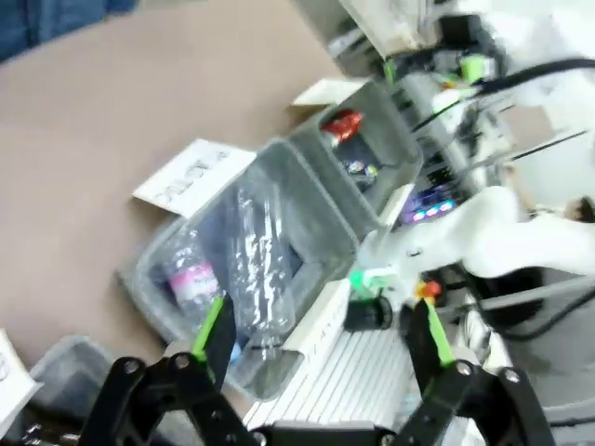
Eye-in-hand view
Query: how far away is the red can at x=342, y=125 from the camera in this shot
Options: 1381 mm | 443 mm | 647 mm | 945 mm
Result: 647 mm
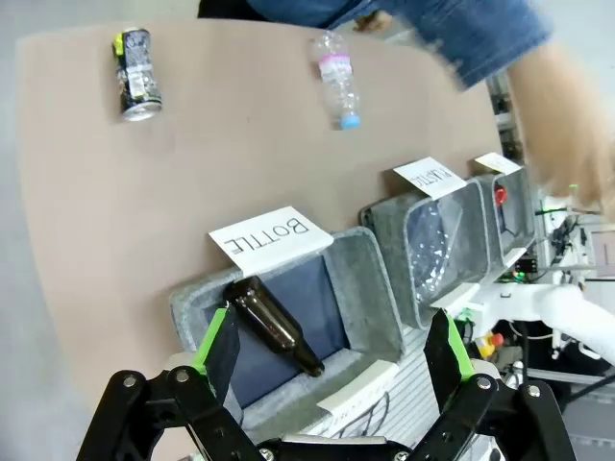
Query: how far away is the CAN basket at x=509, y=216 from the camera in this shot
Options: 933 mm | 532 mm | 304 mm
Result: 933 mm
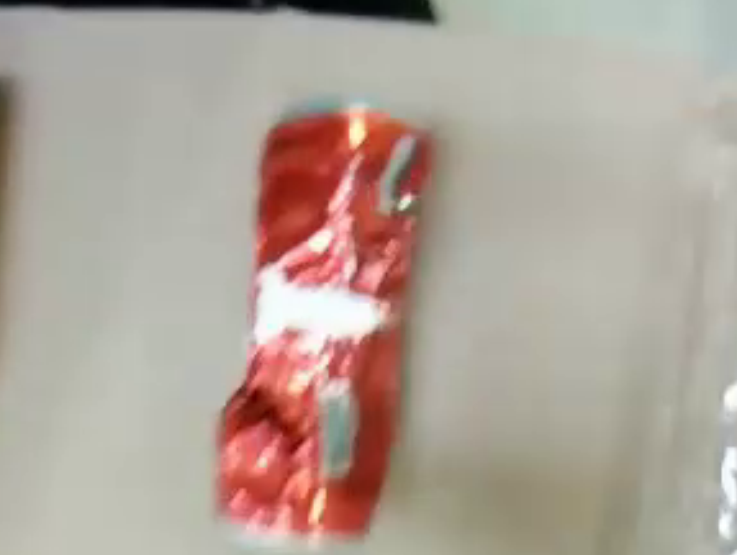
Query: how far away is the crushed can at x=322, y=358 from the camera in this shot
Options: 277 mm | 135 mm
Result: 277 mm
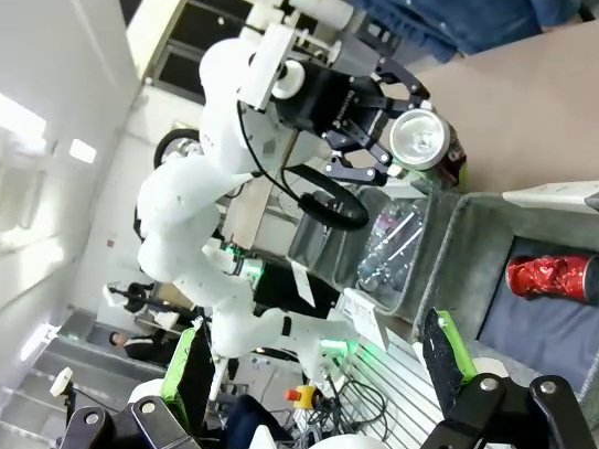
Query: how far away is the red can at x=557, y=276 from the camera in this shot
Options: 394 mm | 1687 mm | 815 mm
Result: 394 mm
